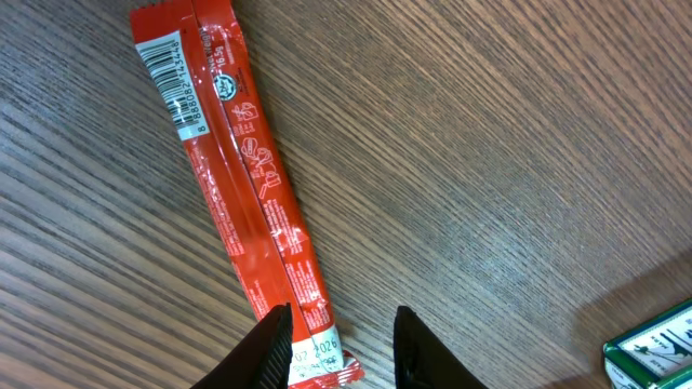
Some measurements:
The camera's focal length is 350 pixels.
[request] Let me know the depth of pixel (112, 171). In centimetres, please.
[reply] 12.3 cm
[request] What distance separates pixel (127, 282) from pixel (90, 113) in centimetres?
[reply] 6.5 cm
[request] Looking at this photo, what's the depth of pixel (519, 122) in centimetres?
[reply] 12.9 cm
[request] Need depth of pixel (90, 113) from the camera. In centimetres, please.
[reply] 11.7 cm
[request] Pixel (519, 122) from pixel (112, 171), distance in centimetres?
[reply] 14.8 cm
[request] How far back from the lens is pixel (384, 260) in centimetres?
[reply] 14.1 cm
